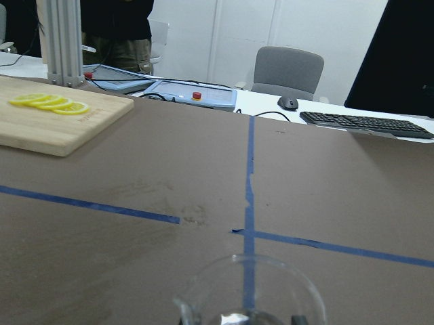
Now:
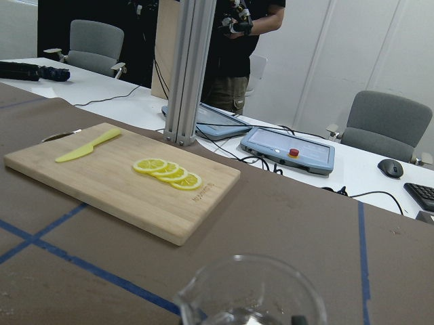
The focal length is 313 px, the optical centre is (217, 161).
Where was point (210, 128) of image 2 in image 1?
[110, 84]
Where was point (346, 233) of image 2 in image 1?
[236, 136]
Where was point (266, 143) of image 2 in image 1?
[170, 91]
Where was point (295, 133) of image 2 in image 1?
[199, 84]
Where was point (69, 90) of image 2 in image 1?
out of view
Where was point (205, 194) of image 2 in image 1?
[92, 116]
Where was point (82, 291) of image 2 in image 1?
out of view
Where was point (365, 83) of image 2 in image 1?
[265, 41]
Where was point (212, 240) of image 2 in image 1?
[101, 150]
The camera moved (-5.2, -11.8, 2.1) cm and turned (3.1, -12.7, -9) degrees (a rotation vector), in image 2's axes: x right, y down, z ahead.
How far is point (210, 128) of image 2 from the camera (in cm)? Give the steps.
Match in image 1: (110, 84)
Lens distortion: small
Without the rotation = (110, 84) rotated by (-3.1, 12.7, 9) degrees = (195, 95)
Shift in y = 95 - 128 = -33 px
Pixels from centre = 95 - 161 = -66 px
Depth = (focal length * move down - pixels from centre * move ahead) / shift = (313 * (-11.8) - (-66) * 2.1) / (-33) = (-3693.4 - (-138.6)) / (-33) = -3554.8 / (-33) = 107.7 cm
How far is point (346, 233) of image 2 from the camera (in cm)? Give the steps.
Match in image 1: (236, 136)
Lens distortion: small
Without the rotation = (236, 136) rotated by (-3.1, 12.7, 9) degrees = (310, 161)
Shift in y = 161 - 233 = -72 px
Pixels from centre = 161 - 161 = 0 px
Depth = (focal length * move down - pixels from centre * move ahead) / shift = (313 * (-11.8) - 0 * 2.1) / (-72) = (-3693.4 - 0) / (-72) = -3693.4 / (-72) = 51.3 cm
